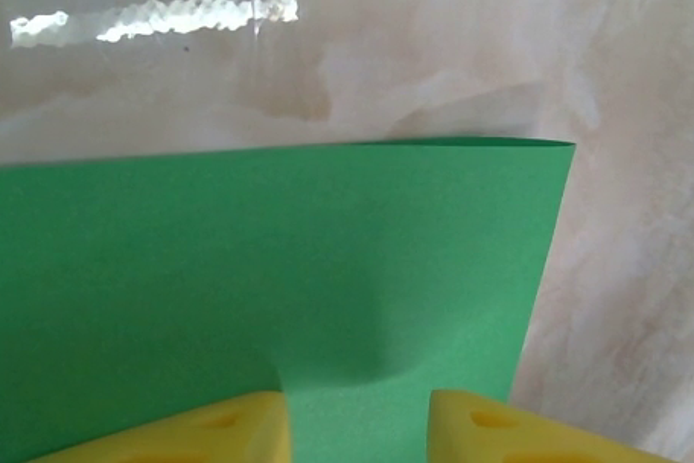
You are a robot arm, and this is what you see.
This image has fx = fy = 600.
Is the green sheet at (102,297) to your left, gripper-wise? Yes.
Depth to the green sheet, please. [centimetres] 6.9 cm.
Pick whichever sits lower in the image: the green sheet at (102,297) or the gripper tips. The gripper tips.
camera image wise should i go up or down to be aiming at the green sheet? Up.
